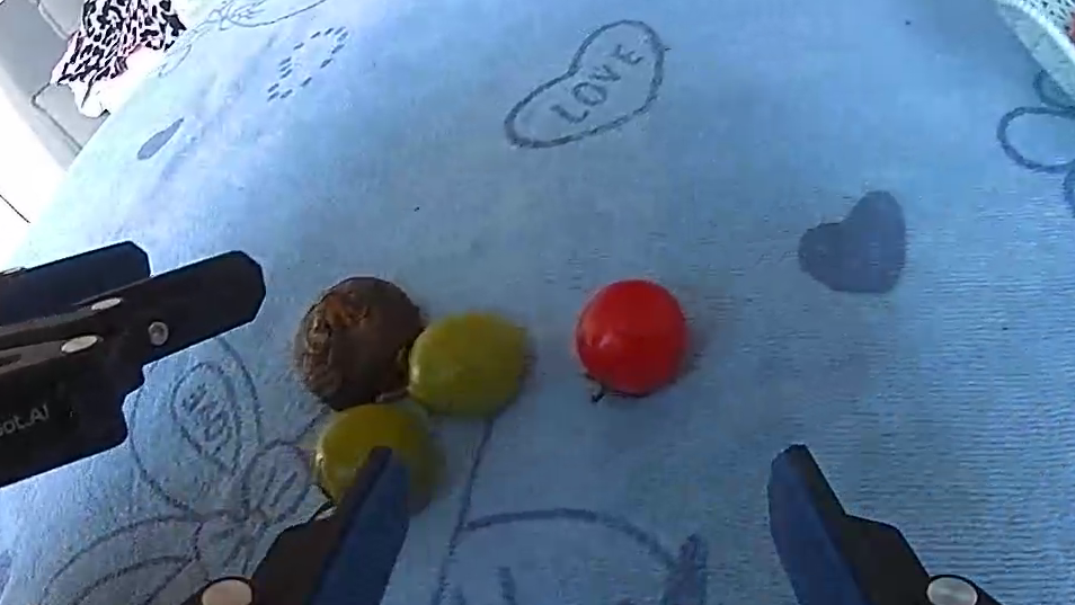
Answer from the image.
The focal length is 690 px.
Determine the physical width of the red tomato at column 631, row 327. (in inches)
The red tomato at column 631, row 327: about 1.0 inches.
Would a ruler show the green fruit at column 468, row 363 as wider than 2 inches? (yes/no)
no
